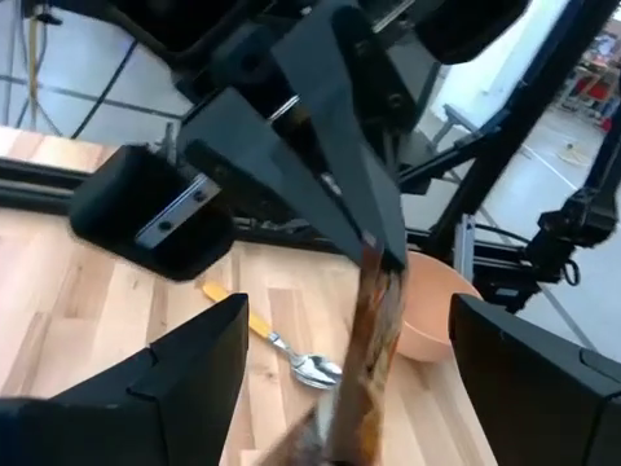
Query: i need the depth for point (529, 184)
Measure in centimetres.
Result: I'd say 355.8 cm.
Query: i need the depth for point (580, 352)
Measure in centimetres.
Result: I'd say 7.2 cm.
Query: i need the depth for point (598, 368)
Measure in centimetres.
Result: I'd say 6.6 cm.
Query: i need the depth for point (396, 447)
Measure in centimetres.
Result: I'd say 39.8 cm.
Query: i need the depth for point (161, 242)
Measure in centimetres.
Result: I'd say 17.5 cm.
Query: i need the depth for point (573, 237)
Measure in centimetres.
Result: I'd say 69.0 cm.
